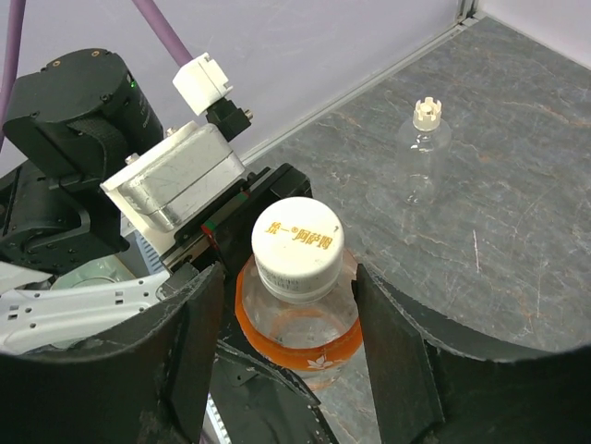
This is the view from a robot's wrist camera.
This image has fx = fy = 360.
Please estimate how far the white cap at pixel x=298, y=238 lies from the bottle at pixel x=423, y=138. Around 16 inches.
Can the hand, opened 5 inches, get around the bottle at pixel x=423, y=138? Yes.
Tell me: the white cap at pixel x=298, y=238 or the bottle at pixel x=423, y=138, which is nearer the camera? The white cap.
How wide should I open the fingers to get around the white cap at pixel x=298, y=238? Around 1 inch.
